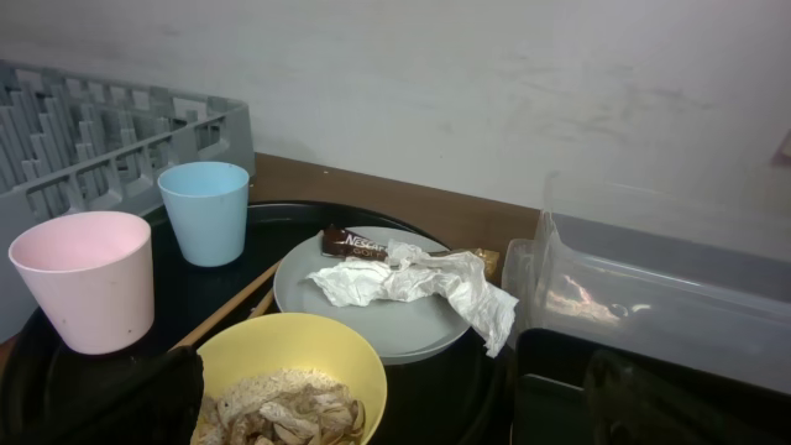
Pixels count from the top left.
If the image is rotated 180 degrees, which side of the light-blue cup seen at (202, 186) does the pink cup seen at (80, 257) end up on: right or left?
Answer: right
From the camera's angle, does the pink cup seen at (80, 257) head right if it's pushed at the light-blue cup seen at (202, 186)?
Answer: yes
